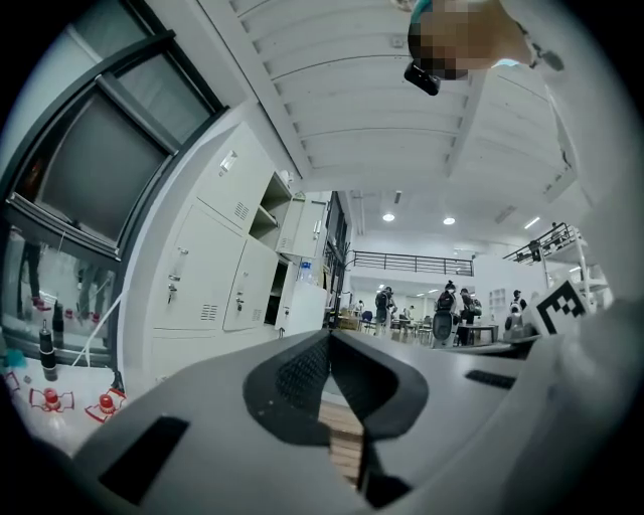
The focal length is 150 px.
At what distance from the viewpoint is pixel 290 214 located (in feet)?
3.206

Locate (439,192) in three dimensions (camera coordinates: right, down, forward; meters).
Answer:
(1.461, -0.814, 1.567)

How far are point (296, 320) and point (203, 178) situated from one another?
1.035m

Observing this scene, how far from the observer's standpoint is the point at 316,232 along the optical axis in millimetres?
937

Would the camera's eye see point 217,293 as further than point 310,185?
No

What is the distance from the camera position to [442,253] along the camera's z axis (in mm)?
5872

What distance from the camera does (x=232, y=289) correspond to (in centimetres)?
59.3

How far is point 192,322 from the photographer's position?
41.2 cm

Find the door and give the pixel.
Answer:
(304,307)

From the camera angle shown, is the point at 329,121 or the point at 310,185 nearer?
the point at 329,121

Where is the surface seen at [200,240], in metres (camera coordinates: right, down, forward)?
(-0.427, -0.056, 0.444)

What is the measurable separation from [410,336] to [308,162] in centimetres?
632.4

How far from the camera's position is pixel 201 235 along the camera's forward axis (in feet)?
1.464

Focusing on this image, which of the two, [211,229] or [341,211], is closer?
[211,229]

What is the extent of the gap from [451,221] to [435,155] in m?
5.582

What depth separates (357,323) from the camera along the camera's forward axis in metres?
4.922

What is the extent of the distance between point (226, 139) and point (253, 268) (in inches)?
23.21

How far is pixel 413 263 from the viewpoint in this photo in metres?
6.076
